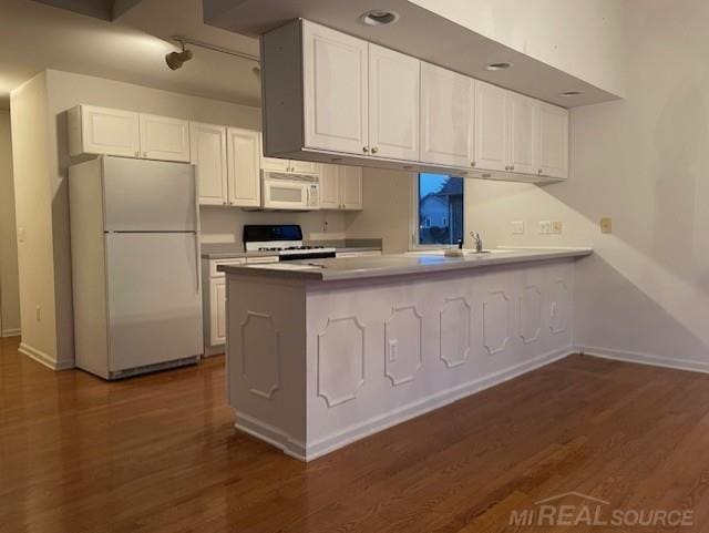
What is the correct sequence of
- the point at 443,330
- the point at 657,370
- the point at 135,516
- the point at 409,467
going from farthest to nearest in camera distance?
the point at 657,370 > the point at 443,330 > the point at 409,467 > the point at 135,516

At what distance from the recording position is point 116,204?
3969 millimetres

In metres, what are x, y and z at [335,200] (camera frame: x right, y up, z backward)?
(-0.22, 0.75, -5.96)

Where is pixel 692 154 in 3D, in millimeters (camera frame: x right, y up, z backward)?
(2489, 823, -3908)

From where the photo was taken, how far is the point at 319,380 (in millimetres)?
2572

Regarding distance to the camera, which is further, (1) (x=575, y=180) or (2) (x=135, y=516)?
(1) (x=575, y=180)

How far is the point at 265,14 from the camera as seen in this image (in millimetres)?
2570

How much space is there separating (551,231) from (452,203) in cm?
110

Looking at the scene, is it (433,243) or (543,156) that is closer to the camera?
(543,156)

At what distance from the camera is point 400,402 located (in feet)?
9.86

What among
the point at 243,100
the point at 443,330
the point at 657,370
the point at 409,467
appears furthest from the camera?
the point at 243,100

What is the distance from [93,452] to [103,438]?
7.8 inches

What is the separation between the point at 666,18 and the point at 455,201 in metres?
2.24

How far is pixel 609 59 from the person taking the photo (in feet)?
13.1

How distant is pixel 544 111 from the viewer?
4305mm

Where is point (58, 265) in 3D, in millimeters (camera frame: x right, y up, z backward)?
(-2473, 9, -4434)

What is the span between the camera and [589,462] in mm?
2449

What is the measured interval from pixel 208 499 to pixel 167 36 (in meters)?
2.91

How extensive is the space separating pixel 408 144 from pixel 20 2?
2.36 m

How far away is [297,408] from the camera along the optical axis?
8.44ft

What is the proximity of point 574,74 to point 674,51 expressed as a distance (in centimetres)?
99

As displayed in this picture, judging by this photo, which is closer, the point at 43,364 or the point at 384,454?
the point at 384,454

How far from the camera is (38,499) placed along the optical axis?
2188 mm
